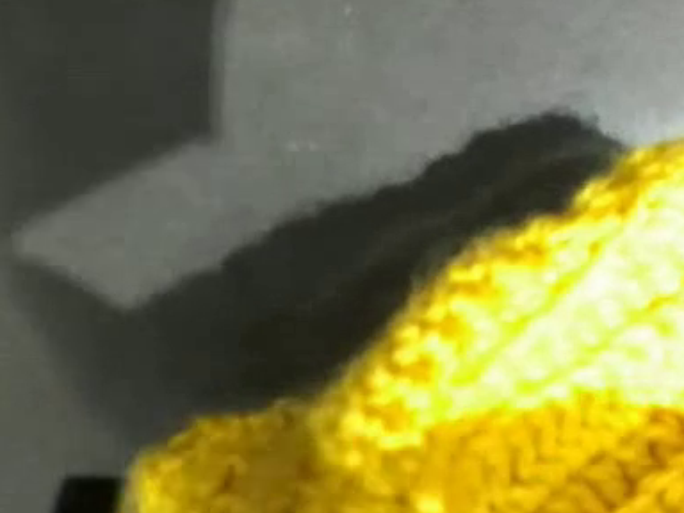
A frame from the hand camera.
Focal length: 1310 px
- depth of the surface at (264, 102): 26.9 cm
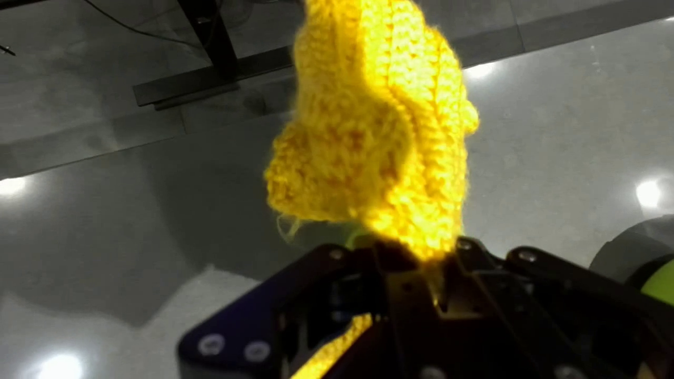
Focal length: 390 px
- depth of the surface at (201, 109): 122.4 cm
